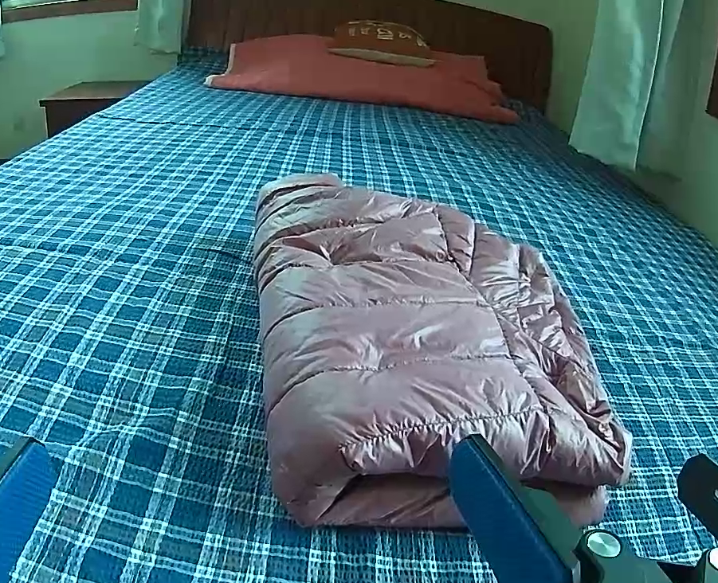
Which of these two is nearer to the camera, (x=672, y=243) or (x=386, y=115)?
(x=672, y=243)

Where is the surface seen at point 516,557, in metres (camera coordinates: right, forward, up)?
(0.034, 0.084, -0.051)

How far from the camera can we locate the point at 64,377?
1.094ft

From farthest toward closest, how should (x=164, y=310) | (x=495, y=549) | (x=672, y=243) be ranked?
(x=672, y=243) → (x=164, y=310) → (x=495, y=549)

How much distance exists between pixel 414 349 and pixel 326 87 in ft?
4.334

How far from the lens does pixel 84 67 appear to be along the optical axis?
1813mm

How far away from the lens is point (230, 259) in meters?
0.529

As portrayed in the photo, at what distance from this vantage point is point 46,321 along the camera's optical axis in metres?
0.381

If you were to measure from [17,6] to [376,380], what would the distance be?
2.512 metres

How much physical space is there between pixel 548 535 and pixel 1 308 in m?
0.482

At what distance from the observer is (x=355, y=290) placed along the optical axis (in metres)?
0.373

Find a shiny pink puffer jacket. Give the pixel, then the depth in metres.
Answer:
(412, 342), 0.330 metres

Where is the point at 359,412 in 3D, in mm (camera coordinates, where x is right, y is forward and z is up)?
(2, 264, -66)

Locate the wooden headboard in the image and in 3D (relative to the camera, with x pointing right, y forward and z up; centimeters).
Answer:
(412, 15), at (27.0, 178.4, 112.1)

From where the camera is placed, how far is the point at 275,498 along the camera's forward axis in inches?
11.66

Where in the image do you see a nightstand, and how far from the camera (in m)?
[85,103], 1.578 m

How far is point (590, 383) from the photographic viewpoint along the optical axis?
0.335m

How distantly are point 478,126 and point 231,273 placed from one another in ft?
3.873

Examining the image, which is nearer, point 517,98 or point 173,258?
point 173,258

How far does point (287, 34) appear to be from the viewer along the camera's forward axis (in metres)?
1.766

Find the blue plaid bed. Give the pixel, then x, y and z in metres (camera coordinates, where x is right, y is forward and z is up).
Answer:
(61, 334), at (-0.260, 0.374, -0.037)
